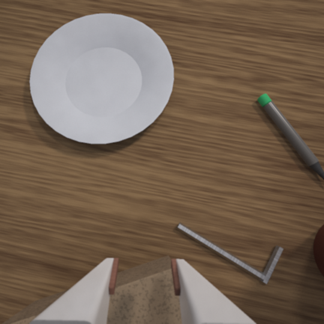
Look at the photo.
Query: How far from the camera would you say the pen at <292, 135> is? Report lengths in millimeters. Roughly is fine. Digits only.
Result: 253
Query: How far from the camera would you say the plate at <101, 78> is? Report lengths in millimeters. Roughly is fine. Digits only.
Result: 264
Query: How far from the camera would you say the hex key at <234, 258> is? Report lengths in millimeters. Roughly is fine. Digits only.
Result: 229
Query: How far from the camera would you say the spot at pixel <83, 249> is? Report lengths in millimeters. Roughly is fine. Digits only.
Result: 230
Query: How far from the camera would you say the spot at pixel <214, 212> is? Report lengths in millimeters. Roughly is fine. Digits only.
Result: 243
